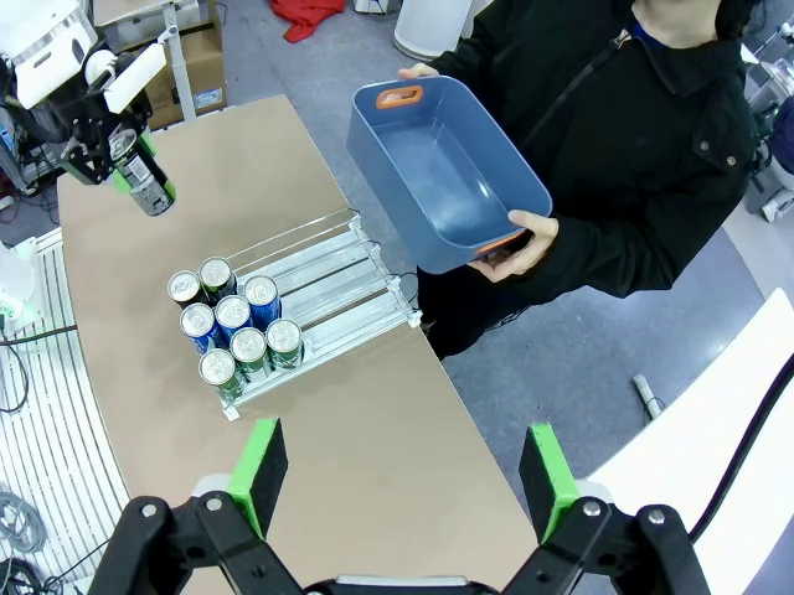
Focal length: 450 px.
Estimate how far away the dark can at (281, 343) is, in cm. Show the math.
Physical size ≈ 5.0 cm
Opposite edges: (268, 343), (303, 343)
Size in the image = 303 - 268 = 35 px
Depth = focal length · physical size / size in the image = 450 · 5.0 / 35 = 64.3 cm
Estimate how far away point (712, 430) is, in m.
0.861
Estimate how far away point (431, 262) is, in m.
0.581
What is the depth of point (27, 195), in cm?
159.8
